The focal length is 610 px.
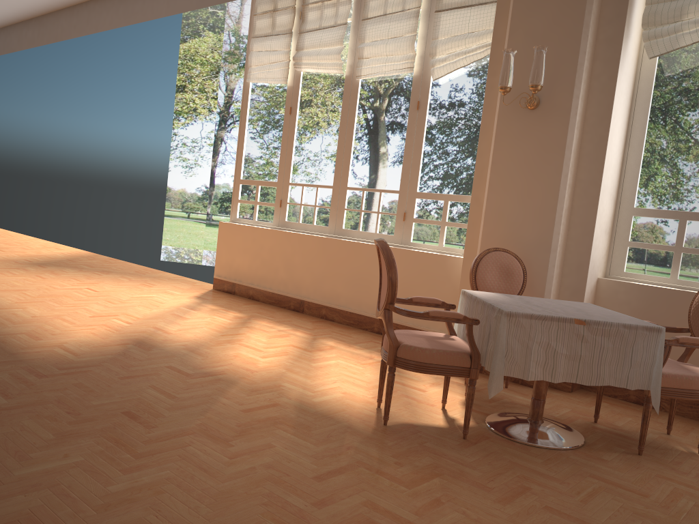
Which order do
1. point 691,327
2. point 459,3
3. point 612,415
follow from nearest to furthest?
point 691,327
point 612,415
point 459,3

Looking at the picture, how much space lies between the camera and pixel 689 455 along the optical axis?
10.3 ft

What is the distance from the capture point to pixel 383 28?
5612 millimetres

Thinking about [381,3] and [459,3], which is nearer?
[459,3]

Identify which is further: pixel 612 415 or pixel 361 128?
pixel 361 128

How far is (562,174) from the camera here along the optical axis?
4.05 m

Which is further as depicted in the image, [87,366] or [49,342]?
[49,342]

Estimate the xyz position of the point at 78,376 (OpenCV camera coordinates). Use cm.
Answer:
(-146, 58, 326)

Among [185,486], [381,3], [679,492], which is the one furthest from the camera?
[381,3]

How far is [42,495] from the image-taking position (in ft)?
6.50

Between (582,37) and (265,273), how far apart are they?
12.6 feet

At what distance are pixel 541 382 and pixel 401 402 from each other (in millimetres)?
788

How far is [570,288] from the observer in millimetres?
4152

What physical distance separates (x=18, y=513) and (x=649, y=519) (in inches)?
87.8

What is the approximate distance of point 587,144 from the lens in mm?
4088

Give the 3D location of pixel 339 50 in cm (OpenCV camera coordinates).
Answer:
(-10, -216, 595)

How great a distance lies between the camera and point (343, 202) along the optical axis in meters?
5.99

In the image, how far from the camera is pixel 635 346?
282cm

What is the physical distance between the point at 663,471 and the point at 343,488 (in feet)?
5.29

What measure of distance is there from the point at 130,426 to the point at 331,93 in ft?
14.2

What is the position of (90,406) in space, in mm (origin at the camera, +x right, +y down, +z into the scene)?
(-1216, 643, 2841)

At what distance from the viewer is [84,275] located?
275 inches

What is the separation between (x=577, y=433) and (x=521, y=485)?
88 cm
